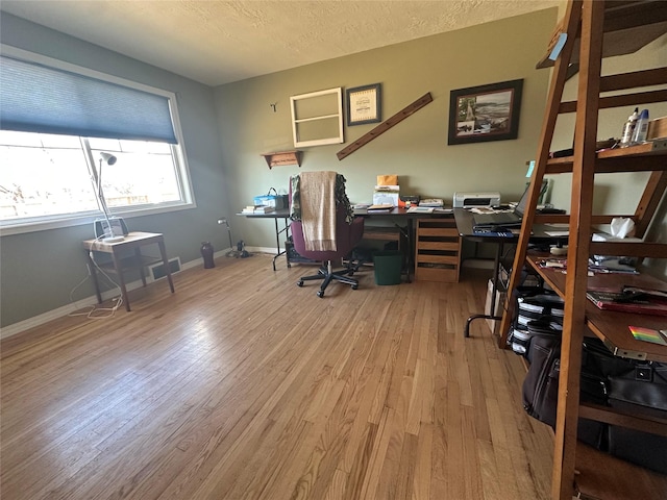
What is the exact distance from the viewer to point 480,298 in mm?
2309

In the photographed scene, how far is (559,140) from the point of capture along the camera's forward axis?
2.16 meters

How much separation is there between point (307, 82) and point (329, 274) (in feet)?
8.13

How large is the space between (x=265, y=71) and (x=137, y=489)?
13.3 feet

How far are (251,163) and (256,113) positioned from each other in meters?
0.69

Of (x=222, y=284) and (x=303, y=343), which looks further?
(x=222, y=284)

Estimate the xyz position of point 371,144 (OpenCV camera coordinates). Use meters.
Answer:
(0.47, -1.31, 3.19)

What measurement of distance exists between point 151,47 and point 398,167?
294 centimetres

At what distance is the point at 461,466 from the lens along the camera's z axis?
100 centimetres

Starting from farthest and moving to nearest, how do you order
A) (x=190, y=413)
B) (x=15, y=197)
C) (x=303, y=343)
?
(x=15, y=197) > (x=303, y=343) > (x=190, y=413)

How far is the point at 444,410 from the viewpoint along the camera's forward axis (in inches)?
49.0

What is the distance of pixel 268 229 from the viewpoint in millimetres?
4094

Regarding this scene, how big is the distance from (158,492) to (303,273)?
7.60 feet

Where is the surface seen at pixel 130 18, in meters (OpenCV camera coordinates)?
(-1.72, -1.97, 2.19)

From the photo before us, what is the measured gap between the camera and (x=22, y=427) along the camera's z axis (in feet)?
4.27

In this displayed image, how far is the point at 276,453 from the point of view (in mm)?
1103

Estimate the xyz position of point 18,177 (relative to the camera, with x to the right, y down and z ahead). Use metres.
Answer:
(-2.74, -0.63, 2.24)

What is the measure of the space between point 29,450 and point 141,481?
0.65 metres

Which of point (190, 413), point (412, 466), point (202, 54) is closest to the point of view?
point (412, 466)

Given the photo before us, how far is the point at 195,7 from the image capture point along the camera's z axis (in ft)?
6.82

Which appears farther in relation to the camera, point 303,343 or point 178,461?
point 303,343

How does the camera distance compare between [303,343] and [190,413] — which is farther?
[303,343]

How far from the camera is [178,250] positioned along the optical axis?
3504 millimetres
